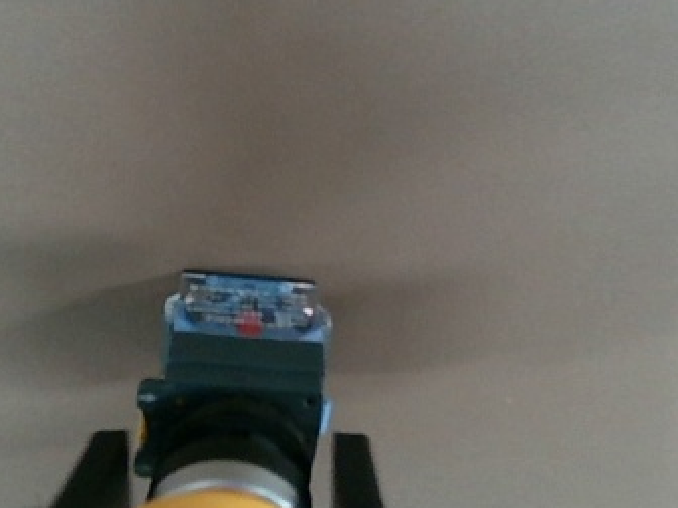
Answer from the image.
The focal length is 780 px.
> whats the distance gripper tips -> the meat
not in frame
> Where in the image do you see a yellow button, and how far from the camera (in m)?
column 222, row 506, 0.120 m
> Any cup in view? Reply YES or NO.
NO
